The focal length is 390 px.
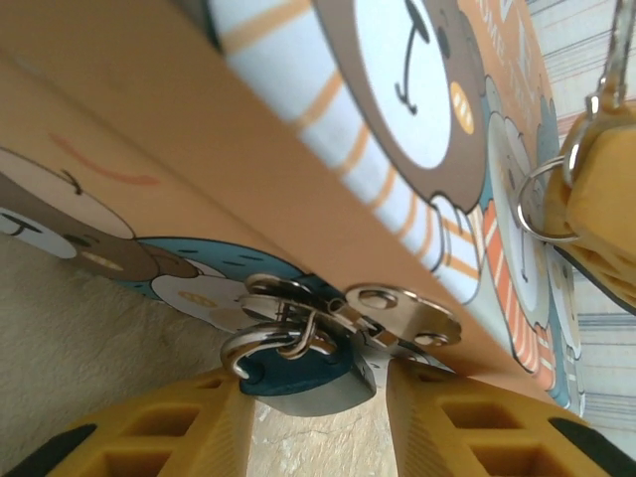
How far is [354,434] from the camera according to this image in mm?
141

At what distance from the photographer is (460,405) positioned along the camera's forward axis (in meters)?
0.071

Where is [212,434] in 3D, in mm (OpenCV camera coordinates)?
(-16, 32, 62)

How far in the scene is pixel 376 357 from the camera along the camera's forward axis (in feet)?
0.300

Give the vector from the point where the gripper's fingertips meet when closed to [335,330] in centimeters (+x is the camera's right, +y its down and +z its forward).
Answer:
(0.4, -1.4, -1.2)

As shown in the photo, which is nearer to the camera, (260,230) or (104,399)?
(260,230)

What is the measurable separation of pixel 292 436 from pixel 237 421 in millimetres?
48

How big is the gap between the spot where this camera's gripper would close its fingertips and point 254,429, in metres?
0.030

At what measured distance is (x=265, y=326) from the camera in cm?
7.7

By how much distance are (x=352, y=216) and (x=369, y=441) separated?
0.440 feet

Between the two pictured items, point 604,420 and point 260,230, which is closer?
point 260,230

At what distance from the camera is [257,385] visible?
0.271ft

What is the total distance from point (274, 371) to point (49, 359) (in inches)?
1.73

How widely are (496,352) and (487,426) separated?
20 millimetres

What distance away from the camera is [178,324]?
3.74 inches

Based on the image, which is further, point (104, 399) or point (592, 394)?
point (592, 394)

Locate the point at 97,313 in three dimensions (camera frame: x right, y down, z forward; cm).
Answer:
(-4.6, 1.6, 8.2)

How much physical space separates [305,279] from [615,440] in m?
0.712

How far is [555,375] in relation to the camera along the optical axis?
0.080 meters

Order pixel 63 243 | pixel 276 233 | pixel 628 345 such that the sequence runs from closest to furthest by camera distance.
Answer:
pixel 276 233 → pixel 63 243 → pixel 628 345

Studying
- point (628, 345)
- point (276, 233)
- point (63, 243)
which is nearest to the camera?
point (276, 233)

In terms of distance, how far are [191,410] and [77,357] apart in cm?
2.7

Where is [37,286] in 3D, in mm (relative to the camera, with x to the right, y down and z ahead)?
(-53, 10, 74)

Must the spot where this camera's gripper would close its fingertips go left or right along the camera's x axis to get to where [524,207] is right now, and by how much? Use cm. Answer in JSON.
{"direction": "right", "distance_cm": 4.1}

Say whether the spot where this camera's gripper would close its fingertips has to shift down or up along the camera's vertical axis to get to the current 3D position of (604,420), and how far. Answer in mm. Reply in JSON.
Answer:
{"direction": "down", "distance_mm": 235}

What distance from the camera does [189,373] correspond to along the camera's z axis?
96mm

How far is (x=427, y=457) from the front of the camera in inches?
2.50
